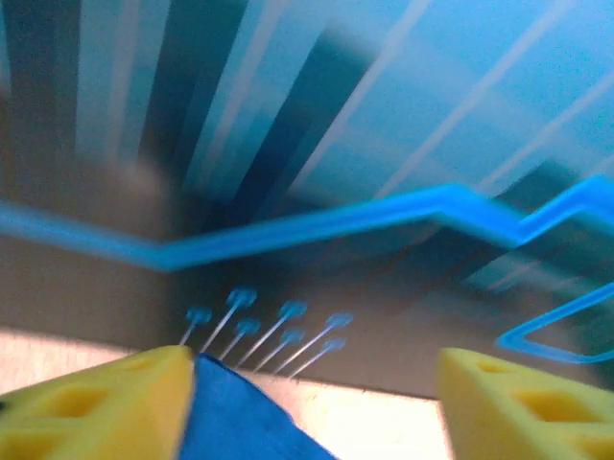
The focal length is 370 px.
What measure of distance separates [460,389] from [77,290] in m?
0.23

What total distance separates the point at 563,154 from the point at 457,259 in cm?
7.7

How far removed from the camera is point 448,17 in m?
0.11

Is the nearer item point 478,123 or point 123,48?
point 123,48

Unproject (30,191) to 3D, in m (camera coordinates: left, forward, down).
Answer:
(0.124, 0.165, -0.017)

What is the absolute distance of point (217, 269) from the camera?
0.22 m

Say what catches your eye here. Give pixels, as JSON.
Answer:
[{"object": "blue shirt", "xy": [240, 422]}]

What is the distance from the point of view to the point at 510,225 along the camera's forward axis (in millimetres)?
187

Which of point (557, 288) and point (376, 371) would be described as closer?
point (557, 288)

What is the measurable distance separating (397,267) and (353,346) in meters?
0.12

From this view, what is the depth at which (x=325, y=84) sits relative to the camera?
5.03 inches

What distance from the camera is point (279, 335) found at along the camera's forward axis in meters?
0.29

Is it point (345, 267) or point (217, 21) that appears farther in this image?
point (345, 267)

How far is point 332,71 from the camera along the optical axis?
0.407ft

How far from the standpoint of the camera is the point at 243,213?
0.18 m

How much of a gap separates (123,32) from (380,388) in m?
0.38

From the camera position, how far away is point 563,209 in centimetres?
17.8

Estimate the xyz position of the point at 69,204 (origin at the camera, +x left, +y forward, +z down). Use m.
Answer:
(0.111, 0.172, -0.012)
